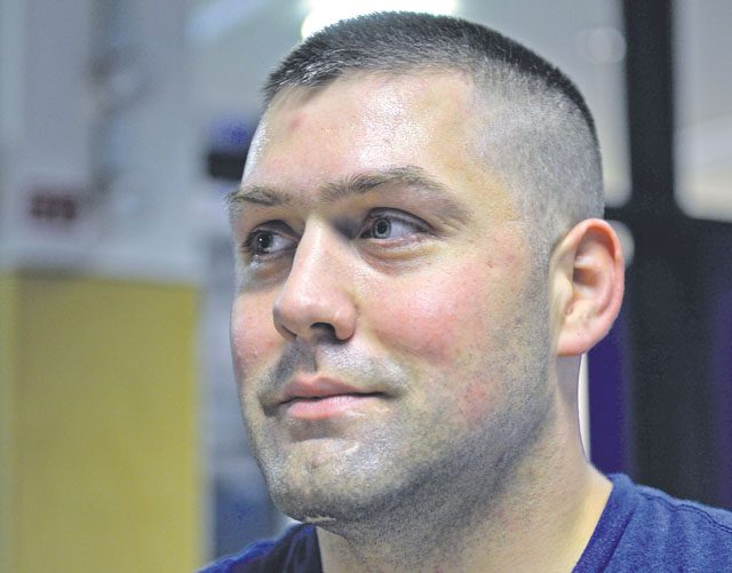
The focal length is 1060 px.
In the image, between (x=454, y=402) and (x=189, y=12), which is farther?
(x=189, y=12)

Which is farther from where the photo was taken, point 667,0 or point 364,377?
point 667,0

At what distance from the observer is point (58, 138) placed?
2951mm

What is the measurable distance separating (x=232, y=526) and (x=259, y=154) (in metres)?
3.42

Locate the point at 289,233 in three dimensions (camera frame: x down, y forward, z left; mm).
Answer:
(-62, 1260, 90)

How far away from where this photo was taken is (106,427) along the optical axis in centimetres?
291

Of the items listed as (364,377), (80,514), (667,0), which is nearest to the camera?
(364,377)

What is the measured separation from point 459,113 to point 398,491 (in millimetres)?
433

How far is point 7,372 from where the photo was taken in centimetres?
279

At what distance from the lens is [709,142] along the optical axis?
6324mm

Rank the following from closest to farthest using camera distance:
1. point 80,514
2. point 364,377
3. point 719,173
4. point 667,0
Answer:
1. point 364,377
2. point 80,514
3. point 667,0
4. point 719,173

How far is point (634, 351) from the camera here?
3.29m

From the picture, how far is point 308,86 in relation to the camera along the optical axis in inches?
50.5

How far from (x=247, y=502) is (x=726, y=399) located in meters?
2.12

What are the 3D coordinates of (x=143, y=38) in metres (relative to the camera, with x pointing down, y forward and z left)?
(-0.72, 3.11, 0.65)

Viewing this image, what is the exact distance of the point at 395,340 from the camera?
1.12 m

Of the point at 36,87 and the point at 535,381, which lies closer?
the point at 535,381

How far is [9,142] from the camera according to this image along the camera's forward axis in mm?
2918

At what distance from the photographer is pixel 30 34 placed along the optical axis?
2.95 metres

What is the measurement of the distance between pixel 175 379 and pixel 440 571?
6.41 ft

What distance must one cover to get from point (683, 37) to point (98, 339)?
2.59 m

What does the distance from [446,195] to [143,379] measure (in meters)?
1.98

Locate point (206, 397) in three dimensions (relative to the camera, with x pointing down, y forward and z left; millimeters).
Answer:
(436, 4180, 627)
